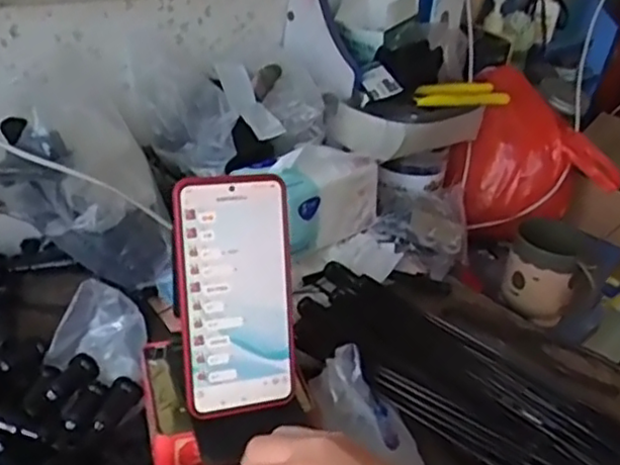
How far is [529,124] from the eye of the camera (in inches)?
35.26

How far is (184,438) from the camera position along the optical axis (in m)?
0.466

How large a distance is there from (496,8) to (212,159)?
2.186ft

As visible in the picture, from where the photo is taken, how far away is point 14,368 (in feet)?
1.734

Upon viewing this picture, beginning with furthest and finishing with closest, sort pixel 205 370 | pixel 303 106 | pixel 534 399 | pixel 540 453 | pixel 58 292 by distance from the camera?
1. pixel 303 106
2. pixel 58 292
3. pixel 534 399
4. pixel 540 453
5. pixel 205 370

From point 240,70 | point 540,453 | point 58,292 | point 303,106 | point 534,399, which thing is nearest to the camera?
point 540,453

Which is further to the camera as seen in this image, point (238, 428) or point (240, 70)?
point (240, 70)

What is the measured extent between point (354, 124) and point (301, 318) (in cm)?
25.7

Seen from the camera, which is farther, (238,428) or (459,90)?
(459,90)

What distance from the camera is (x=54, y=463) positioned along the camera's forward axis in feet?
1.491

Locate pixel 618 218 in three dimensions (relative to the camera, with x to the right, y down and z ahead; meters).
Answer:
(0.445, -0.020, 0.980)

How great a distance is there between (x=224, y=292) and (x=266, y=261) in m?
0.037

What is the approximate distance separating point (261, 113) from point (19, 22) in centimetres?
25.7

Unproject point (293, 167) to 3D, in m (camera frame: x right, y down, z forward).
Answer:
(-0.016, -0.065, 0.669)

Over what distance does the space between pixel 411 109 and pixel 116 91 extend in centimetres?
34.2

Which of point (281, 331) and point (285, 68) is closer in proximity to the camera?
point (281, 331)

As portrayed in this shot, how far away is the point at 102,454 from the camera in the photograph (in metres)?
0.475

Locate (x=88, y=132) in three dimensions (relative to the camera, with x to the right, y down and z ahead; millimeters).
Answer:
(-192, -87, 581)

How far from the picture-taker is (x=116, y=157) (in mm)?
595

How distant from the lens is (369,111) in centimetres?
79.3

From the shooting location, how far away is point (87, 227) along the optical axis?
1.900ft

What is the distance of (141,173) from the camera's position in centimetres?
61.9

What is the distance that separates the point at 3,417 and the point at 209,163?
331mm
